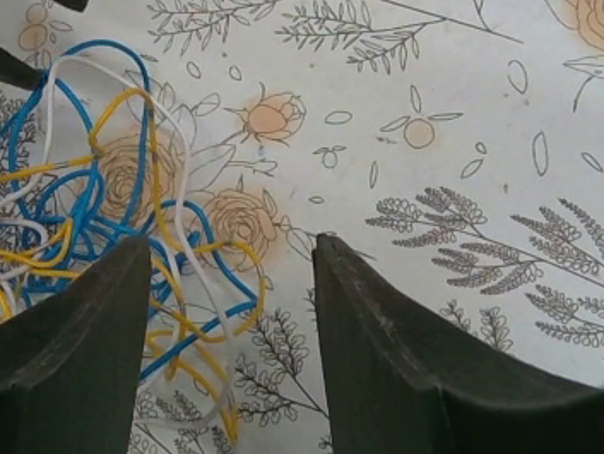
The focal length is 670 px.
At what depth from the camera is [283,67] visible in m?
0.221

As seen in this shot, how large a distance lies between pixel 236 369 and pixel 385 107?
93mm

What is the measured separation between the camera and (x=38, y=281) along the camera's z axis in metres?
0.228

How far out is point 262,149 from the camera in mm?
218

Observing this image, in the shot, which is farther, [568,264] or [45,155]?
[45,155]

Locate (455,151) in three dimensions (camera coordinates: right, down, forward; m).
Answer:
(0.046, -0.023, 0.205)

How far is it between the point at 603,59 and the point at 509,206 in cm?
5.2

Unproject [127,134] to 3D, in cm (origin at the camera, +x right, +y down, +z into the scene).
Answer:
(-6.1, -3.2, 23.0)

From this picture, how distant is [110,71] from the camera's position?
23.6 cm

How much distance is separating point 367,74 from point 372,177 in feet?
0.112

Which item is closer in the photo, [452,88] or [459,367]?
[459,367]

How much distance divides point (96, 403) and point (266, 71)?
0.151 metres

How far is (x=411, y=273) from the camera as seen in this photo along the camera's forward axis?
0.201 m

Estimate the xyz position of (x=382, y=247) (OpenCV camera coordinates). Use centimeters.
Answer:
(2.3, 0.6, 20.4)

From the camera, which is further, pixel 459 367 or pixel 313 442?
pixel 313 442

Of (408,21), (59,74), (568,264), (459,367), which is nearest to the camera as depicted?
(459,367)

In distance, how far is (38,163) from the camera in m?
0.235

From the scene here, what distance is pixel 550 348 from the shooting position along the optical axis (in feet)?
0.624

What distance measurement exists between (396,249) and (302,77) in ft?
0.209

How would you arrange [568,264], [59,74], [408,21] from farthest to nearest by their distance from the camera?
[59,74] > [408,21] > [568,264]

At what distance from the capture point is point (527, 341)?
192mm

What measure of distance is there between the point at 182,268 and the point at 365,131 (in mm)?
73

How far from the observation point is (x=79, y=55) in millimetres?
240
